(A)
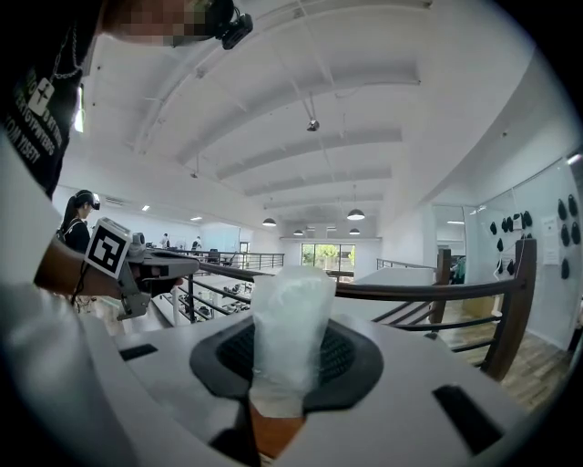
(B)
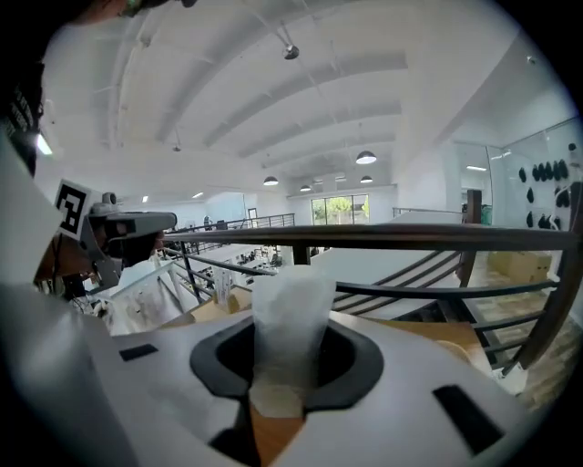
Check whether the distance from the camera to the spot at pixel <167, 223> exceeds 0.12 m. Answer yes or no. yes
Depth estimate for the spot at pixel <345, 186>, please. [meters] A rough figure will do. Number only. 6.0
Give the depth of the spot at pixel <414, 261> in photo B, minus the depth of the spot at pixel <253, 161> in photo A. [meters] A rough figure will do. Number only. -2.3
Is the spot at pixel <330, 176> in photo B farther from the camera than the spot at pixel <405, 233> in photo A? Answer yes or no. yes
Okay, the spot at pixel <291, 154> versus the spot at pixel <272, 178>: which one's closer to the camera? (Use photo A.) spot at pixel <291, 154>
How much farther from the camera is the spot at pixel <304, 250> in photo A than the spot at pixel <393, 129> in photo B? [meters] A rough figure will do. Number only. 4.4
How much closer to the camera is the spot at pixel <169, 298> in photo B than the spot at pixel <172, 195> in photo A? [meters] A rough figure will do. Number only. 1.9
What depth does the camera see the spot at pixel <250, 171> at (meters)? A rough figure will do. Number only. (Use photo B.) 5.3
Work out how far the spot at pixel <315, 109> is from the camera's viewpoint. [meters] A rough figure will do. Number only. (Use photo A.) 2.0
